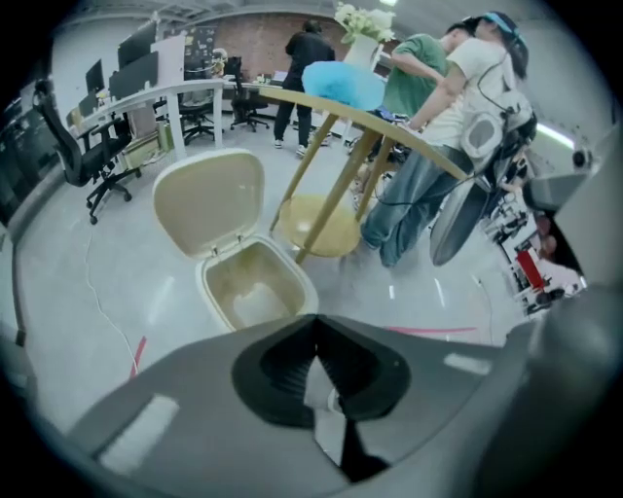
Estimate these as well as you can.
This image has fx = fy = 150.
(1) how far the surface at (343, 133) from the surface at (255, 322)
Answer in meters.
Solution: 3.756
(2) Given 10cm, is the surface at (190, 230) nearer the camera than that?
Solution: No.
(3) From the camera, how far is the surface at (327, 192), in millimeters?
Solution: 1341
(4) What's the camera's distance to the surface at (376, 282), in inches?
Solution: 33.6
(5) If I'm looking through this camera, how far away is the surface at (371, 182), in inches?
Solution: 21.8
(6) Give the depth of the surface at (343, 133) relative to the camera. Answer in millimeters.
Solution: 2857
